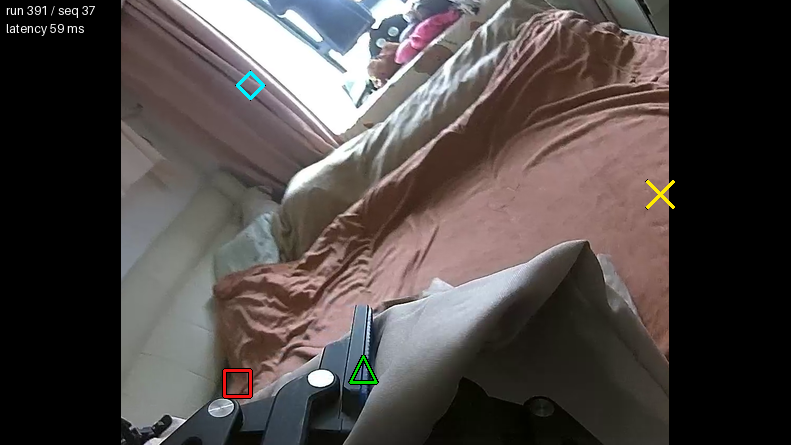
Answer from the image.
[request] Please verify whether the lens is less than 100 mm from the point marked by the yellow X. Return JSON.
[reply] {"answer": false}
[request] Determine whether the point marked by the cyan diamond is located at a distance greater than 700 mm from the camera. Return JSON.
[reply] {"answer": true}
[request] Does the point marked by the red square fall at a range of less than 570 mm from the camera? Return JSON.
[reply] {"answer": false}
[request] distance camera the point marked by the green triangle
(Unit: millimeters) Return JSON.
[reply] {"answer_mm": 86}
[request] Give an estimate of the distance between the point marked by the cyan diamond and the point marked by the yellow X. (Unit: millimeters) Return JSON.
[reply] {"answer_mm": 1303}
